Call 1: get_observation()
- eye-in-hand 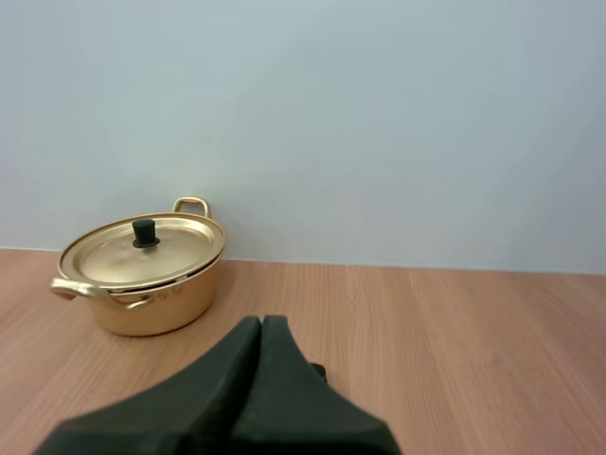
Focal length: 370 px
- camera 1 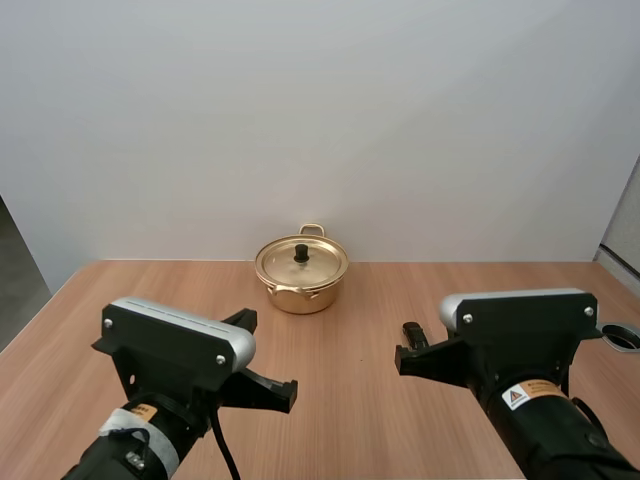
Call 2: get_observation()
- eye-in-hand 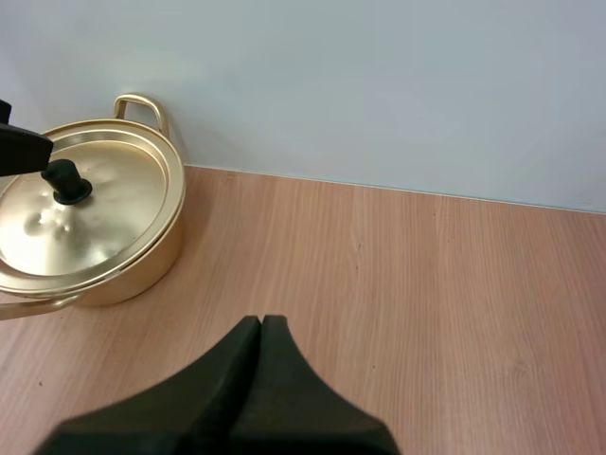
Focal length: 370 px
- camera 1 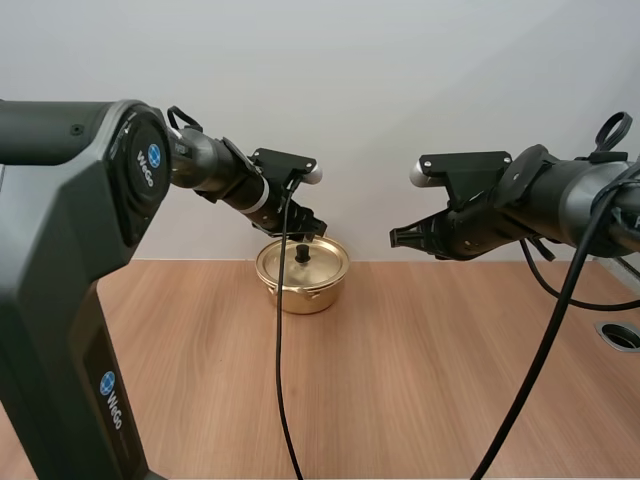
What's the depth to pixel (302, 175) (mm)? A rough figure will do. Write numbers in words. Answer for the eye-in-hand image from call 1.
Four hundred fifty-seven millimetres.
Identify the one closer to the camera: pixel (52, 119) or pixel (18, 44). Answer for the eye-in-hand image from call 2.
Pixel (18, 44).
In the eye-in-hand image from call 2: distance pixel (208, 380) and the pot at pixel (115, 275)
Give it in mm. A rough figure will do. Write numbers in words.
Two hundred fourteen millimetres.
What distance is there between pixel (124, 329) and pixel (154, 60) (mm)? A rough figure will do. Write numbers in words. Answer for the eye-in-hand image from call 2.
Two hundred twenty-one millimetres.
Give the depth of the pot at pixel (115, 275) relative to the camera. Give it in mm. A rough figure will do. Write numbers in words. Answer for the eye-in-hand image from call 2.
Two hundred fifty-two millimetres.
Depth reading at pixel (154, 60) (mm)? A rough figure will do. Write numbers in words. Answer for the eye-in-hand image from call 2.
Two hundred ninety-four millimetres.
